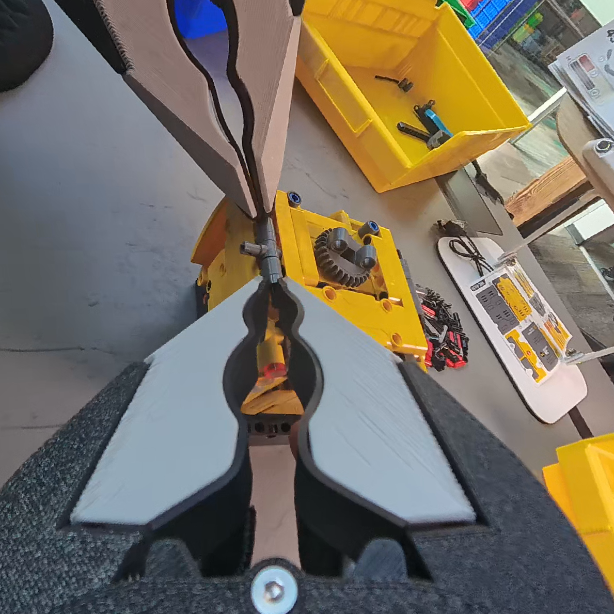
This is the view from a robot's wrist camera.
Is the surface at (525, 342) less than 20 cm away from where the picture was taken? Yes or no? No
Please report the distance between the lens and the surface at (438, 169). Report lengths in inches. 20.5 in
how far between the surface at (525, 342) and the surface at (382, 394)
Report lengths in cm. 44.5 cm
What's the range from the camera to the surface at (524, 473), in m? 0.073 m
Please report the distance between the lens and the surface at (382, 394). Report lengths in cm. 8.8 cm
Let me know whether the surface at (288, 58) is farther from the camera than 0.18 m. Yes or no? No
